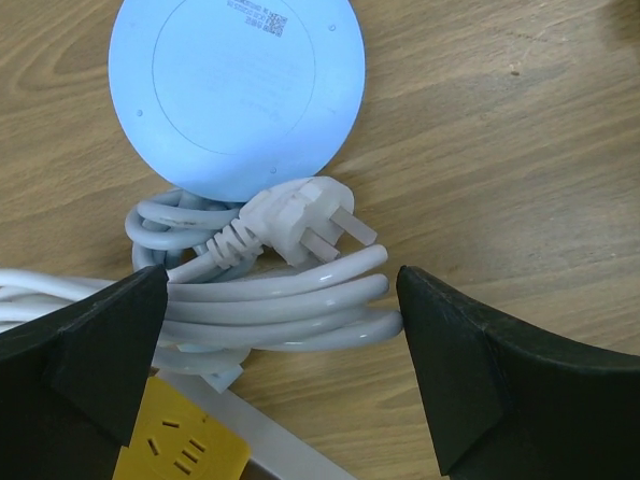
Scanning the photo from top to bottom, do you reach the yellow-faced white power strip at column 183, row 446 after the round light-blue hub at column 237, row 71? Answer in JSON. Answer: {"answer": "yes"}
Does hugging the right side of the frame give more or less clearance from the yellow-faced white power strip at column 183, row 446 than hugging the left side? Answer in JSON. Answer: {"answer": "more"}
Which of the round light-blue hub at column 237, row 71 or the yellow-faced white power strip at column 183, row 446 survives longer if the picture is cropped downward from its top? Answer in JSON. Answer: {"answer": "the yellow-faced white power strip"}
